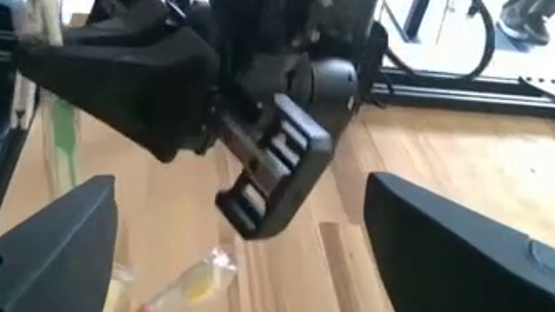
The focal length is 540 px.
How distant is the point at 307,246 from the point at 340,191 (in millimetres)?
95

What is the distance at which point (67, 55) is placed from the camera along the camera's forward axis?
21.2 cm

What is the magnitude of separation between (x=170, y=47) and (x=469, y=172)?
529 mm

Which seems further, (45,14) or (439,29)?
(439,29)

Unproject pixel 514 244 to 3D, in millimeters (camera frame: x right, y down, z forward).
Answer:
(32, 12, 81)

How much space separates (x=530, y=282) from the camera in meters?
0.07

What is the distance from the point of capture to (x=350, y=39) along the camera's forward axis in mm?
311

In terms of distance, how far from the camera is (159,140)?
24.8cm

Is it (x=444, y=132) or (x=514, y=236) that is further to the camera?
(x=444, y=132)

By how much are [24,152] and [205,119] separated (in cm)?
39.0

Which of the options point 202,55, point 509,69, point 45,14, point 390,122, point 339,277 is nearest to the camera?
point 45,14

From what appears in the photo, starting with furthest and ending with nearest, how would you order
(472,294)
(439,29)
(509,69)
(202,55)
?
(439,29), (509,69), (202,55), (472,294)

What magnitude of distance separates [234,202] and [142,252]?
0.28 meters

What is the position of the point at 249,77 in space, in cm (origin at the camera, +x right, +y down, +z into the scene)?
(-1.4, -3.7, 25.5)

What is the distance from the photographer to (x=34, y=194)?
20.24 inches

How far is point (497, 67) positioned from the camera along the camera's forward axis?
88.9 cm

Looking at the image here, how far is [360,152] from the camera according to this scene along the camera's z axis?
0.68 metres

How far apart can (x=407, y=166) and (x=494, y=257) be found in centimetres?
61.1

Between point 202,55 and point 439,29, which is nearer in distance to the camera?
point 202,55

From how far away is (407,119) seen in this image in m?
0.75

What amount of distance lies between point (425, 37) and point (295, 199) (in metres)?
2.83

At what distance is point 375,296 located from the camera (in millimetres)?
518

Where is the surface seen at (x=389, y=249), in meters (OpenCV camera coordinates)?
(0.019, 0.016, 0.101)
